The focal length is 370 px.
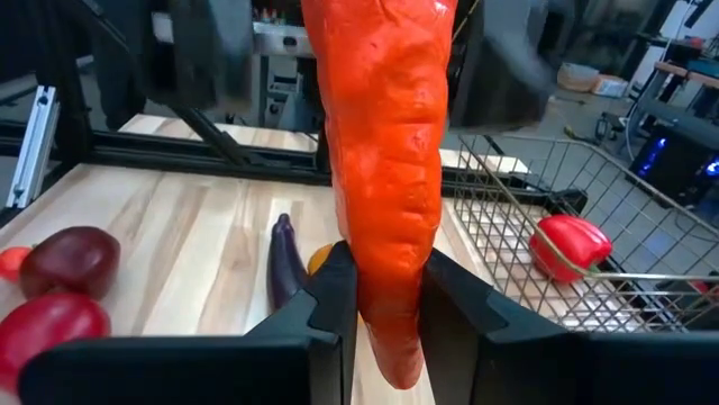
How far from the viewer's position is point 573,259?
0.43 metres

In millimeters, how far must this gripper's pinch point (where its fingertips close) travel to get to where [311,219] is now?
387

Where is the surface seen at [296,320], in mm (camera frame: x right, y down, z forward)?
(-11, 20, 62)

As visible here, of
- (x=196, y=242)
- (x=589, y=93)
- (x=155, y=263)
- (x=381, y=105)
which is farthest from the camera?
(x=589, y=93)

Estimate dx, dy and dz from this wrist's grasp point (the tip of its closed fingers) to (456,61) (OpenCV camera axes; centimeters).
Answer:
(3.3, -7.9, 5.0)

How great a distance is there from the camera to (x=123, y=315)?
32.6 cm

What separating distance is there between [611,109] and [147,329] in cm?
517.7

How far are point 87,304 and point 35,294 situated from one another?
0.222 feet

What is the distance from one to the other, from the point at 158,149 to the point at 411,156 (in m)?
0.57

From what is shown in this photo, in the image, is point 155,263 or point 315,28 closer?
point 315,28

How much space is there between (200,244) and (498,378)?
16.37 inches

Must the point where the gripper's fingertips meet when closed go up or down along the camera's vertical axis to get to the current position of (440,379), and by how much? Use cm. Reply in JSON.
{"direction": "down", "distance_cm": 2.1}

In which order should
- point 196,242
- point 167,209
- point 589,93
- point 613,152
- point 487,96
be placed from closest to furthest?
point 487,96 → point 196,242 → point 167,209 → point 613,152 → point 589,93

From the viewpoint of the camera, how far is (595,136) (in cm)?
358.8

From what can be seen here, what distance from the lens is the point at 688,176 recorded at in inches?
100.33

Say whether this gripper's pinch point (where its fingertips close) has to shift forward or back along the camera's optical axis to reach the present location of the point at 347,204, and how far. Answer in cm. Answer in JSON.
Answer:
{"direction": "back", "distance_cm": 2.2}

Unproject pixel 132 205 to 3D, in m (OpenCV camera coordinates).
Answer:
(-0.284, 0.007, 0.455)

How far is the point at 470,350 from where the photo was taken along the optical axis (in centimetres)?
6.3

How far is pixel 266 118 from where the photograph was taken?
2.79 m

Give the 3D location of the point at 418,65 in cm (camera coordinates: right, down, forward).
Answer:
(1.3, -2.9, 7.8)

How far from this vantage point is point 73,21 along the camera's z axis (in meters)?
0.44

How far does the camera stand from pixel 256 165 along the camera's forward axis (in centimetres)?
54.1

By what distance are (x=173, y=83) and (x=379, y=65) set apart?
0.11 m

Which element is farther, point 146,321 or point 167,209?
point 167,209

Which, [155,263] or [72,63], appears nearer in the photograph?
[155,263]

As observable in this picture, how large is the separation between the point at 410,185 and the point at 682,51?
177.24 inches

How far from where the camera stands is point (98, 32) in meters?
0.43
